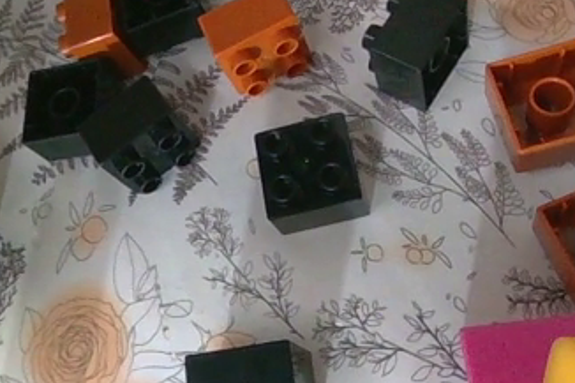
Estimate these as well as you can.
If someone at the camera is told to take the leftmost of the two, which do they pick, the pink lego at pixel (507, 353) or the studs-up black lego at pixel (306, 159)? the studs-up black lego
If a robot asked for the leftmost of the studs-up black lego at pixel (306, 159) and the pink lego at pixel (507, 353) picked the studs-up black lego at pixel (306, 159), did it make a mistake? no
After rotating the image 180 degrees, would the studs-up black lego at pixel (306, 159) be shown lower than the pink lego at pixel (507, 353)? yes
